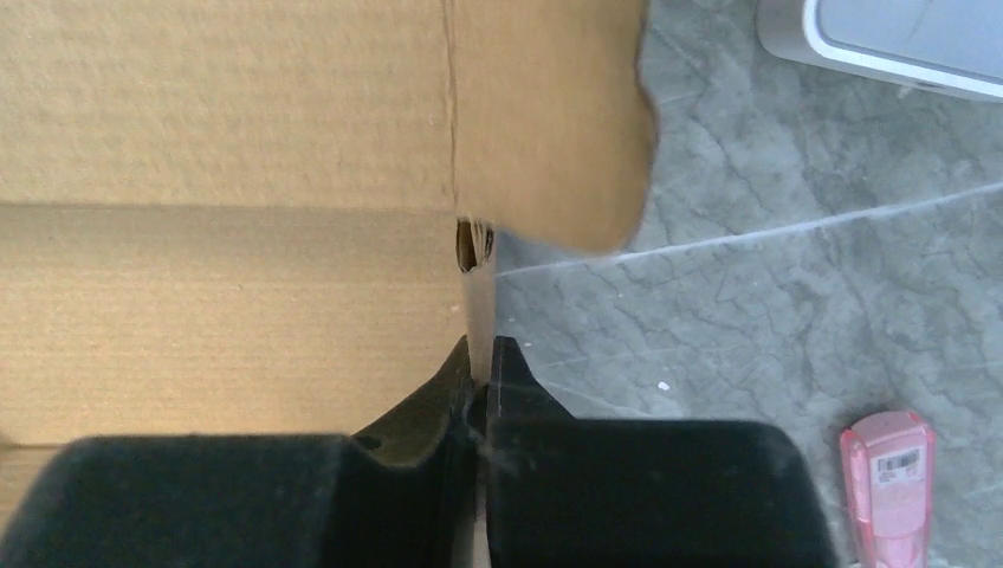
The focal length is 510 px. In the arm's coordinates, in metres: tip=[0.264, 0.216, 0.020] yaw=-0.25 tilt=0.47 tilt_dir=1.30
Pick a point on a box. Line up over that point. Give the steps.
Box: pixel (266, 150)
Spot straight below the gripper: (492, 327)
Error right in the picture ≈ -0.057 m
Error up in the picture ≈ 0.055 m
Picture right, in the arm's axes = (cos(yaw), sin(yaw)) = (cos(-0.25), sin(-0.25)) = (0.969, -0.247)
Picture up, in the arm's axes = (-sin(yaw), cos(yaw)) = (0.247, 0.969)
Move = error right × picture right + error up × picture up = -0.057 × (0.969, -0.247) + 0.055 × (0.247, 0.969) = (-0.042, 0.067) m
Target = tip + move = (0.264, 0.216) + (-0.042, 0.067) = (0.222, 0.283) m
Distance to move = √((-0.042)² + 0.067²) = 0.079 m
Already lined up (within 0.02 m)? 0.079 ≥ 0.02, so no
